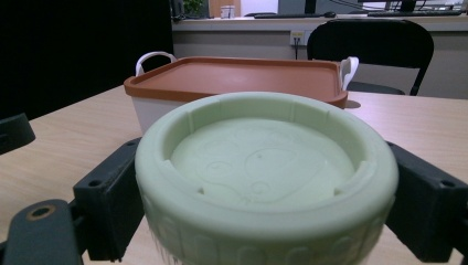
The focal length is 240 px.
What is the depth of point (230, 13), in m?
1.840
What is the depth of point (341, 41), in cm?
93.3
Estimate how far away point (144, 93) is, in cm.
27.1
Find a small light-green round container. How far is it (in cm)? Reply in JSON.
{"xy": [267, 171], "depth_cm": 8.0}
